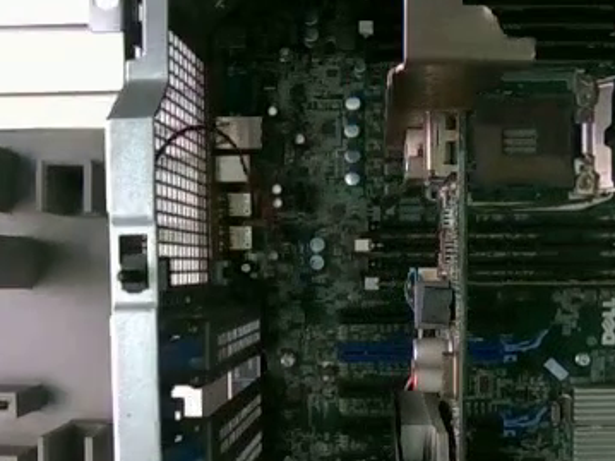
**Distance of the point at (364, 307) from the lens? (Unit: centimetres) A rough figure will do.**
37

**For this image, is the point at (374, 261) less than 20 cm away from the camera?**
nope

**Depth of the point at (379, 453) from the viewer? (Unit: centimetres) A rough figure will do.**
37

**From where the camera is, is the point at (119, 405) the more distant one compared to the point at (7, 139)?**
nope

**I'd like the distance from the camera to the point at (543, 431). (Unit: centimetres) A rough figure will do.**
36

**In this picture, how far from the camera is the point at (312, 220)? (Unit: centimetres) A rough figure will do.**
38

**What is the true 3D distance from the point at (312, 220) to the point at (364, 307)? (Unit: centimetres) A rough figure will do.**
6

